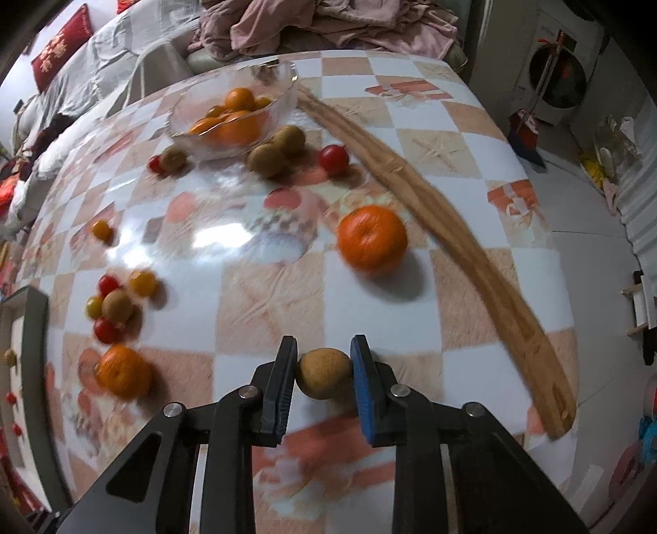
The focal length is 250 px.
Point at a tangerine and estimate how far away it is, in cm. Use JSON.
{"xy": [372, 239], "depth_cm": 12.2}
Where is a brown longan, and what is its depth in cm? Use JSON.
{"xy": [323, 373], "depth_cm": 10.2}
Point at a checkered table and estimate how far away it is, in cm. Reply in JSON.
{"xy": [288, 296], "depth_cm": 14.7}
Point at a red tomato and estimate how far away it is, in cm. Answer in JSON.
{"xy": [334, 159], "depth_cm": 16.1}
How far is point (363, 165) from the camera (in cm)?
17.9
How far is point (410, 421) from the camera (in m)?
0.061
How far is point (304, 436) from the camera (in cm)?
11.8
